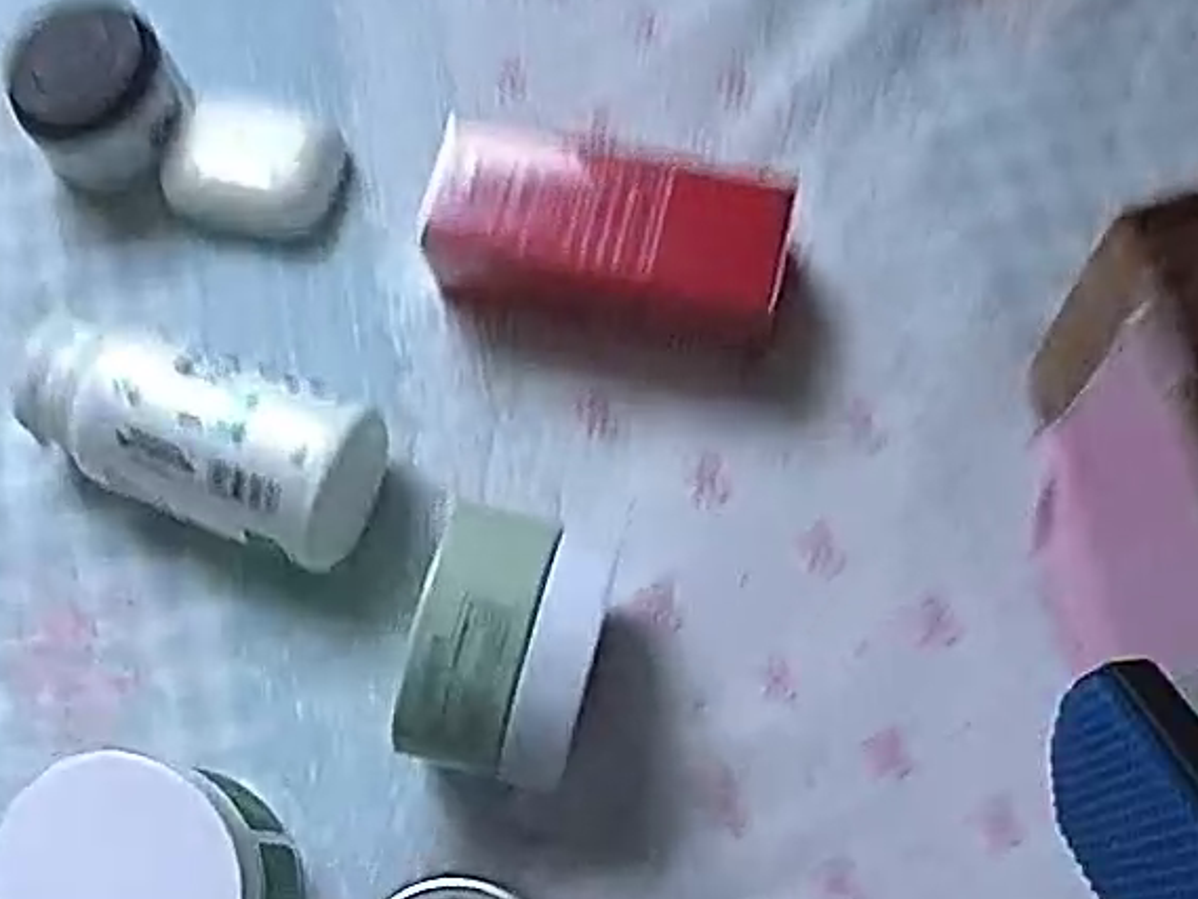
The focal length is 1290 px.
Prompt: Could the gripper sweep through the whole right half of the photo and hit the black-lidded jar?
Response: no

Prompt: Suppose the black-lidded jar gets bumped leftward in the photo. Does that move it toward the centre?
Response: no

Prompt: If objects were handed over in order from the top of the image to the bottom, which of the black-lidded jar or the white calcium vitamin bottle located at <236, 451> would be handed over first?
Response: the black-lidded jar

